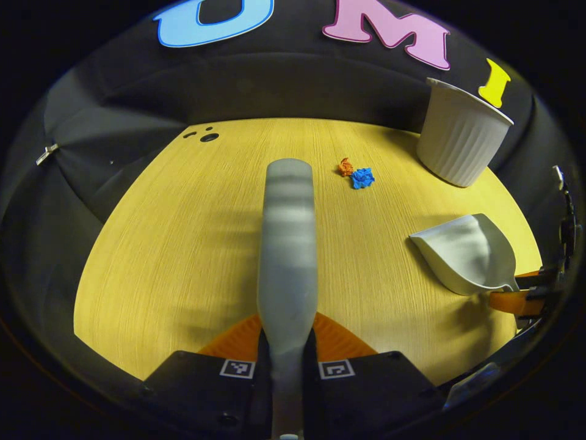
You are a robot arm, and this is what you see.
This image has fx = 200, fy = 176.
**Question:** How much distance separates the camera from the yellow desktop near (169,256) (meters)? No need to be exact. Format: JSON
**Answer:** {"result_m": 0.23}

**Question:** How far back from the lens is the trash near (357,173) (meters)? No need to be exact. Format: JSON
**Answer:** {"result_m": 0.32}

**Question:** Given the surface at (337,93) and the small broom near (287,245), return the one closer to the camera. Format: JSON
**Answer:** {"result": "small broom near (287,245)"}

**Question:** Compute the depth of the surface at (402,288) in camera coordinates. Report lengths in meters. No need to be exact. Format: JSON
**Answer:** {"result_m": 0.21}

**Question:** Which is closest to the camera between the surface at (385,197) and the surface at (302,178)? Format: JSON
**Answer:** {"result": "surface at (302,178)"}

